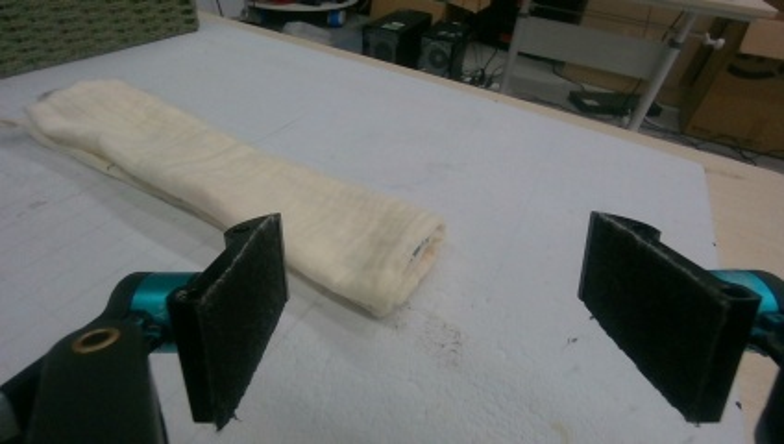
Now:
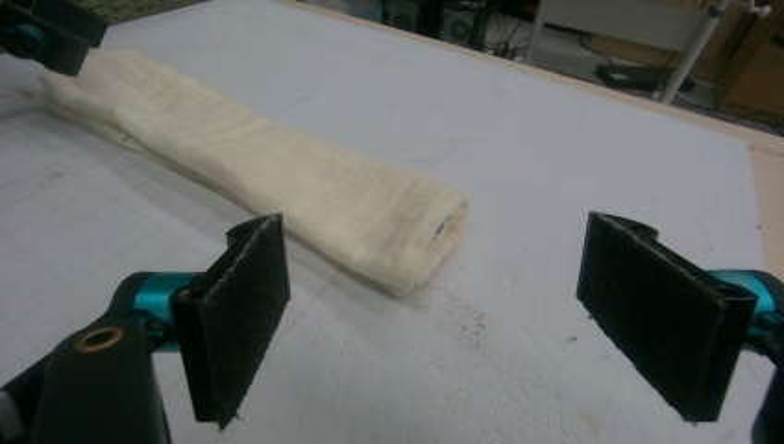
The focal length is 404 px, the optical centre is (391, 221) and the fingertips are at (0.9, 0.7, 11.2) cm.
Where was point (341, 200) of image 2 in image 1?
[322, 225]
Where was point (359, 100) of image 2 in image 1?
[339, 128]
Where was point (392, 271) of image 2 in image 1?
[372, 292]
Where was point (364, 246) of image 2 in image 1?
[344, 269]
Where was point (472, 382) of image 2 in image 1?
[450, 397]
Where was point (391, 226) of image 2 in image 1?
[370, 249]
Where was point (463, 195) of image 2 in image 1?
[439, 218]
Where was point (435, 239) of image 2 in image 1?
[412, 261]
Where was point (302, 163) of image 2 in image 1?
[285, 190]
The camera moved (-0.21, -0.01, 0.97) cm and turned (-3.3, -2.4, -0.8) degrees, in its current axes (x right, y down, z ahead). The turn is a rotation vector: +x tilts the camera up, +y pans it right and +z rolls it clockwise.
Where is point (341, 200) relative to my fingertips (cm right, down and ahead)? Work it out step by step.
Match in image 1: (322, 225)
Lens distortion: small
Corrected for the turn = (322, 225) rotated by (3.3, 2.4, 0.8) degrees = (339, 201)
Shift in x = 339 - 341 = -2 px, too small to triangulate
Depth by eye ≈ 21.6 cm
Right of the camera = (x - centre x) × depth / focal length = (341 - 391) × 21.6 / 404 = -2.7 cm
Down from the camera = (y - centre y) × depth / focal length = (200 - 221) × 21.6 / 404 = -1.1 cm
From the fingertips = (right, down, depth) - fingertips = (-2.7, -1.1, 21.6) - (0.9, 0.7, 11.2) = (-3.6, -1.8, 10.4) cm
Between the fingers? no
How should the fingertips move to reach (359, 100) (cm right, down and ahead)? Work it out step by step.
Match in image 1: (339, 128)
Lens distortion: small
Corrected for the turn = (339, 128) rotated by (3.3, 2.4, 0.8) degrees = (357, 103)
Shift in y = 103 - 100 = 3 px, too small to triangulate
Depth by eye ≈ 33.2 cm
Right of the camera = (x - centre x) × depth / focal length = (359 - 391) × 33.2 / 404 = -2.6 cm
Down from the camera = (y - centre y) × depth / focal length = (100 - 221) × 33.2 / 404 = -9.9 cm
From the fingertips = (right, down, depth) - fingertips = (-2.6, -9.9, 33.2) - (0.9, 0.7, 11.2) = (-3.5, -10.6, 22.0) cm
Between the fingers? no
